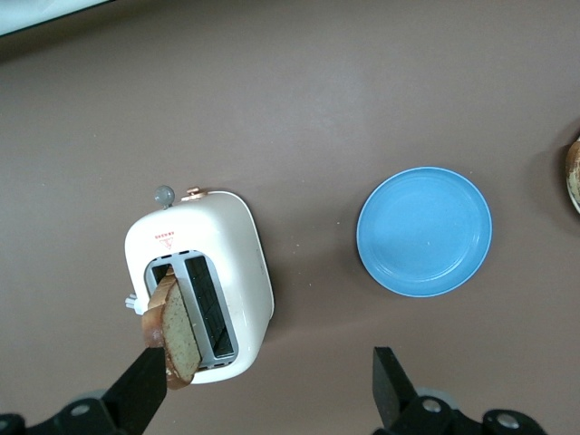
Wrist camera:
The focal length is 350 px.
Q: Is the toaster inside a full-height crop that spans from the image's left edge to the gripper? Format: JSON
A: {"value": "yes"}
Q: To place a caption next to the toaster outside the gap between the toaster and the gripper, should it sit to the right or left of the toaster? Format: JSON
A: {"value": "left"}
